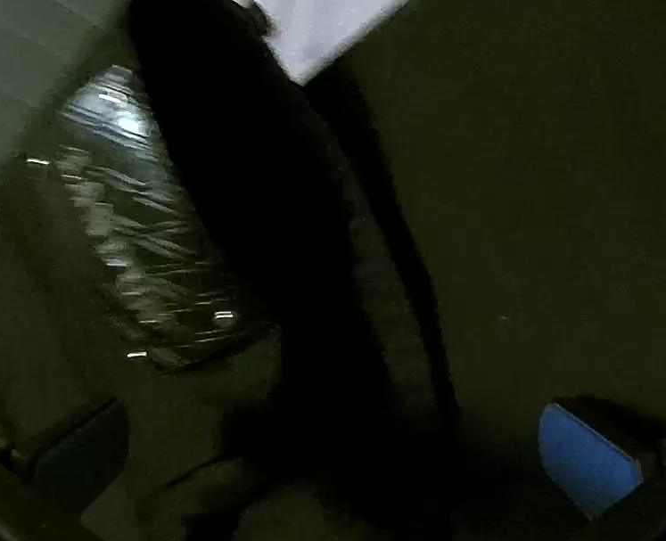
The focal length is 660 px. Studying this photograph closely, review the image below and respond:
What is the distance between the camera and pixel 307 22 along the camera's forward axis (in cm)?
34.7

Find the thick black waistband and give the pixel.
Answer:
[251,214]

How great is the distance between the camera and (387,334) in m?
0.159

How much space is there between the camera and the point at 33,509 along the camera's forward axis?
0.242ft

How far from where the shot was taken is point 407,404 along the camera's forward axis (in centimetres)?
14.9

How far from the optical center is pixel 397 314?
0.162 meters

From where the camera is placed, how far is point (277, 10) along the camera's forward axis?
382mm

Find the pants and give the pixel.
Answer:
(581, 178)

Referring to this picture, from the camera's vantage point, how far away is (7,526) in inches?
2.71

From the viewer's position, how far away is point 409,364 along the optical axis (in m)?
0.155
